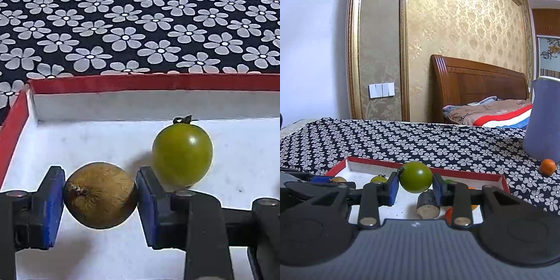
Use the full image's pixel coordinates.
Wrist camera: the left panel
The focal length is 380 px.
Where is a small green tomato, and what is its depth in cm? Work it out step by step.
Position in the image: (183, 156)
Endpoints: (160, 130), (201, 179)
Apparent size = √((201 - 160)² + (179 - 130)²) = 64 px
True size ≈ 3.6 cm
Distance from the camera = focal length × true size / apparent size = 380 × 3.6 / 64 = 21.4 cm
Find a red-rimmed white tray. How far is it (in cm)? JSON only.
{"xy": [206, 83], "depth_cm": 23.8}
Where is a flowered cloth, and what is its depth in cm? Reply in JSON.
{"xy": [54, 22], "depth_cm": 39.4}
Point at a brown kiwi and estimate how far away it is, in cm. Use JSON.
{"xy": [100, 195], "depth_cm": 13.8}
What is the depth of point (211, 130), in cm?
24.3
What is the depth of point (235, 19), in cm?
38.0
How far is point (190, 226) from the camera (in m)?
0.085
